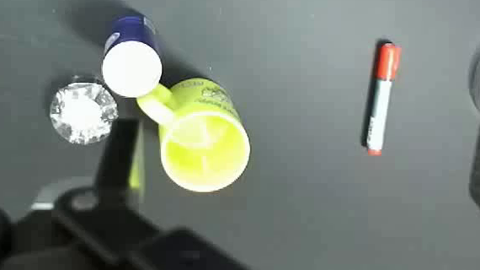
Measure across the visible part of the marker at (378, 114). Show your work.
Actual size ≈ 13.2 cm
Edges: (372, 154), (390, 43)
Size in pixels = √((390 - 372)² + (154 - 43)²) = 112 px
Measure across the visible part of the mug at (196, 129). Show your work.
Actual size ≈ 11.7 cm
Edges: (178, 84), (220, 188)
Size in pixels = √((220 - 178)² + (188 - 84)²) = 112 px
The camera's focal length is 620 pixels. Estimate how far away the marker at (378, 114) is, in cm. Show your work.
Distance = focal length · actual size / size in pixels = 620 · 13.2 / 112 = 73.1 cm
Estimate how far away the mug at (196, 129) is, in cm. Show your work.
Distance = focal length · actual size / size in pixels = 620 · 11.7 / 112 = 64.8 cm
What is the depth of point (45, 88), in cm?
66.0
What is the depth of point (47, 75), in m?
0.656
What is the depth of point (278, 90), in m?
0.690
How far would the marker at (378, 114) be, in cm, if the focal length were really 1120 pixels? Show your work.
Distance = focal length · actual size / size in pixels = 1120 · 13.2 / 112 = 132.0 cm
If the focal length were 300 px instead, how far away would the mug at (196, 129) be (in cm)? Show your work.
Distance = focal length · actual size / size in pixels = 300 · 11.7 / 112 = 31.3 cm
